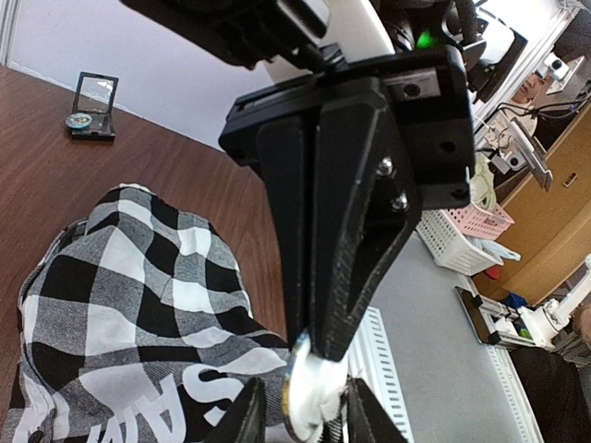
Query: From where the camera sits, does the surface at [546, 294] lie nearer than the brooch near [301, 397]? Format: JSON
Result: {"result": false}
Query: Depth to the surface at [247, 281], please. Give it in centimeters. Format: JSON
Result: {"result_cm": 37.2}
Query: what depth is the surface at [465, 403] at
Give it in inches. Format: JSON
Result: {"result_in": 16.1}
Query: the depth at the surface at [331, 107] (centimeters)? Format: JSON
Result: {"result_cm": 9.2}
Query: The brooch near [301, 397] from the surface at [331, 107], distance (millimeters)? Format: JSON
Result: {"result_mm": 87}
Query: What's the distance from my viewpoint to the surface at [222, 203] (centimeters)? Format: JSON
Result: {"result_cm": 45.3}
